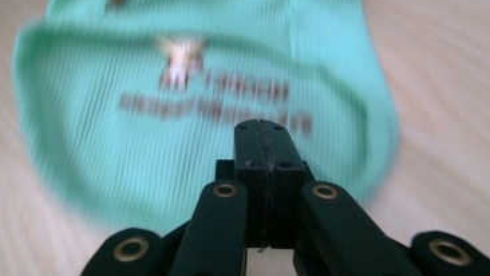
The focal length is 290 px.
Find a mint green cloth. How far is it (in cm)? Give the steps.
Pixel: (129, 138)
Edges: (16, 97), (390, 97)
Size in pixels = 390 - 16 = 374 px
Actual size ≈ 19.7 cm
Depth = focal length × actual size / size in pixels = 290 × 19.7 / 374 = 15.3 cm
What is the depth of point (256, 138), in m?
0.085
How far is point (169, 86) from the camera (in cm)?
15.6
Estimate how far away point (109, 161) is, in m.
0.139
